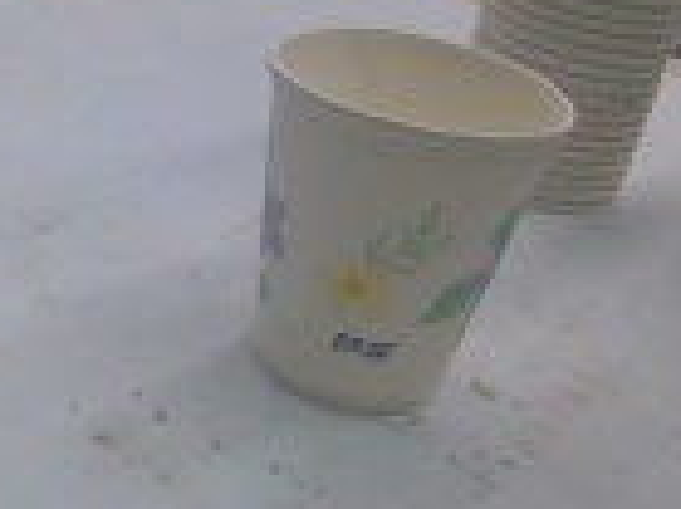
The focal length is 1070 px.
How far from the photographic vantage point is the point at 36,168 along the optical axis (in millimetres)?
355

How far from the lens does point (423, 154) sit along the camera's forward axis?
0.761ft

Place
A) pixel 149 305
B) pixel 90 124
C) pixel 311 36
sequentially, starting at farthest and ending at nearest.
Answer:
pixel 90 124 → pixel 149 305 → pixel 311 36

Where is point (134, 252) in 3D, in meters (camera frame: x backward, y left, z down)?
(-0.321, 0.064, -0.001)

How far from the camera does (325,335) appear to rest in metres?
0.263

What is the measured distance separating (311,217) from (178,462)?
0.211 feet

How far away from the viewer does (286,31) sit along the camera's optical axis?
555mm

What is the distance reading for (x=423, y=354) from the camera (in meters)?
0.268

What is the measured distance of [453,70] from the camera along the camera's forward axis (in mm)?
282

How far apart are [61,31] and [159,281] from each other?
0.727 ft

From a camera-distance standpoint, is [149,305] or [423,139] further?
[149,305]

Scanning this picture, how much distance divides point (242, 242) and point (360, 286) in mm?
95

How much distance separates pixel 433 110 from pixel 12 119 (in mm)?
178

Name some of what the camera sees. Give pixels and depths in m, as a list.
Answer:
- single paper cup [399,217]: 0.241 m

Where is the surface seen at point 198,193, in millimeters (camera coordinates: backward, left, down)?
(-364, 50, -21)

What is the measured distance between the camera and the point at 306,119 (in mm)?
240

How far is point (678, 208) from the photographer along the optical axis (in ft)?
1.466

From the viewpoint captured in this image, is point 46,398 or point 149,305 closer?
point 46,398
